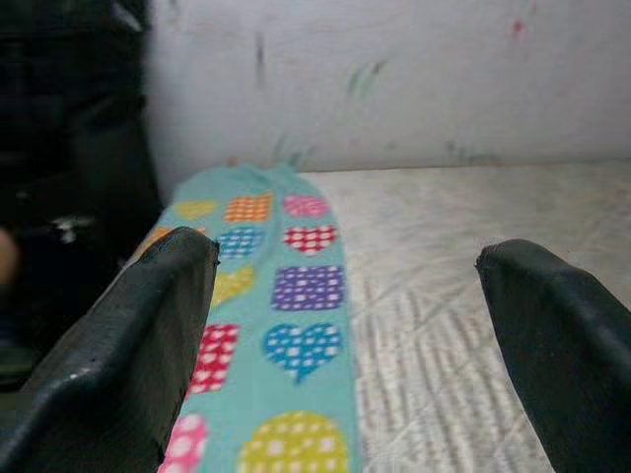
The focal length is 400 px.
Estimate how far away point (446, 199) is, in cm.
104.5
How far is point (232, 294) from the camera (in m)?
0.746
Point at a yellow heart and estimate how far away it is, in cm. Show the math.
Location: (299, 440)
Endpoints: (249, 441), (344, 441)
Size in the image = 344 - 249 = 95 px
Physical size ≈ 11.6 cm
Depth = focal length × physical size / size in the image = 400 × 11.6 / 95 = 48.8 cm
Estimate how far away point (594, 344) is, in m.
0.063
